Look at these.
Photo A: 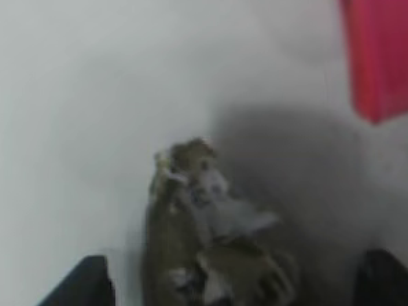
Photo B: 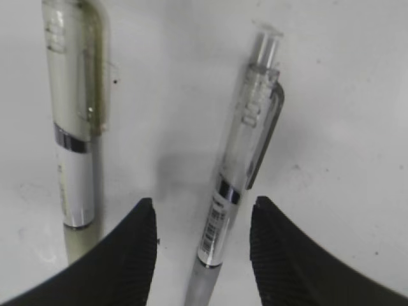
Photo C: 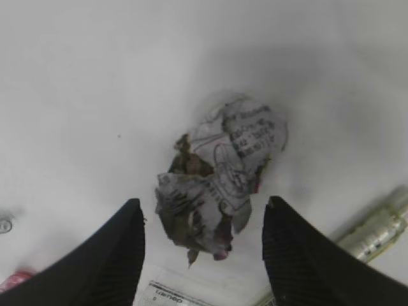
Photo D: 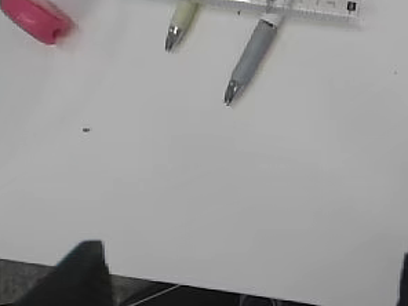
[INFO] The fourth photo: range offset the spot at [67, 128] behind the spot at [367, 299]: 7 cm
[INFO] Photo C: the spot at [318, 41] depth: 11 cm
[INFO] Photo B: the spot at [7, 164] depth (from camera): 12 cm
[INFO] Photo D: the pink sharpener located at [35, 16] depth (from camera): 43 cm
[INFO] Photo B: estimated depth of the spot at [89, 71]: 10 cm
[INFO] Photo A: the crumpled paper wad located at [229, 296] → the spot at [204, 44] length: 4 cm
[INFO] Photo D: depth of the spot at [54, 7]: 46 cm
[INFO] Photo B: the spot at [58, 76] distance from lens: 10 cm
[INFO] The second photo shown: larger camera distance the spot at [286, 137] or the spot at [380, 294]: the spot at [286, 137]
